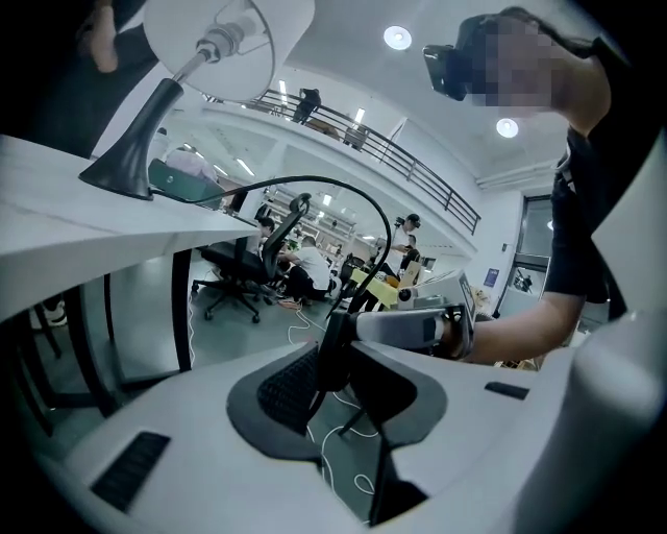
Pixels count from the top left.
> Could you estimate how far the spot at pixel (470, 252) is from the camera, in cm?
About 352.2 centimetres.
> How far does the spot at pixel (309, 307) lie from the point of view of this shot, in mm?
About 2087 millimetres.
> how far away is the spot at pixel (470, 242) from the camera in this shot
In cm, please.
About 339.3 centimetres.
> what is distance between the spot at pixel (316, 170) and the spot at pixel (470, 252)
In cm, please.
About 457.4 centimetres.
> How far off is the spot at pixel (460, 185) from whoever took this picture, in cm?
About 346.1 centimetres.
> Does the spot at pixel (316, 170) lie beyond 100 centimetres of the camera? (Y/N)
Y.
